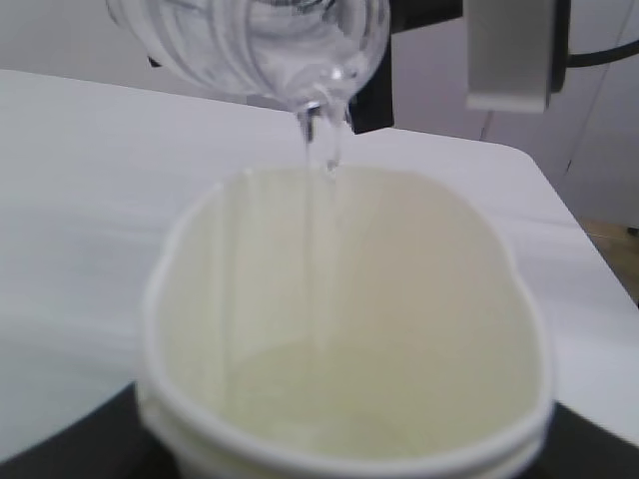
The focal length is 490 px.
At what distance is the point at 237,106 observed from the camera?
52.6 centimetres

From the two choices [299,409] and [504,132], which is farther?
[504,132]

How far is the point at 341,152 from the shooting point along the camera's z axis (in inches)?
17.67

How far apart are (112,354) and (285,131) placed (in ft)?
1.013

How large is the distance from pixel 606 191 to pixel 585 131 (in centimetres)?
21.2

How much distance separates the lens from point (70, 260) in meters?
0.263

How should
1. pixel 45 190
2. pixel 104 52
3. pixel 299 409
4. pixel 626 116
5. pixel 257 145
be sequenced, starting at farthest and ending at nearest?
pixel 626 116, pixel 104 52, pixel 257 145, pixel 45 190, pixel 299 409

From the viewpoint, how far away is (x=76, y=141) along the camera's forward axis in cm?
39.8

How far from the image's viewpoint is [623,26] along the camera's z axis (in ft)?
3.986

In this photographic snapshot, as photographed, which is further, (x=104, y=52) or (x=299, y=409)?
(x=104, y=52)

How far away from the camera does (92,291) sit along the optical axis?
0.244 metres

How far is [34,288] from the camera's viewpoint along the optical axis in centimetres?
24.1

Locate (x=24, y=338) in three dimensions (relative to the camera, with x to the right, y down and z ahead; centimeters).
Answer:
(-12.7, 5.0, 21.3)

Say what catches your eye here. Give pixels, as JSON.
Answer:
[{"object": "cup", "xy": [350, 330]}]

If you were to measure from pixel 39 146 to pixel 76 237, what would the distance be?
14.1cm

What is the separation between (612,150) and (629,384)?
4.429 feet

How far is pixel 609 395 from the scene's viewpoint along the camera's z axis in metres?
0.225

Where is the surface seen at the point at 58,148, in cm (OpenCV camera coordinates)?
(-20.1, -5.8, 38.1)
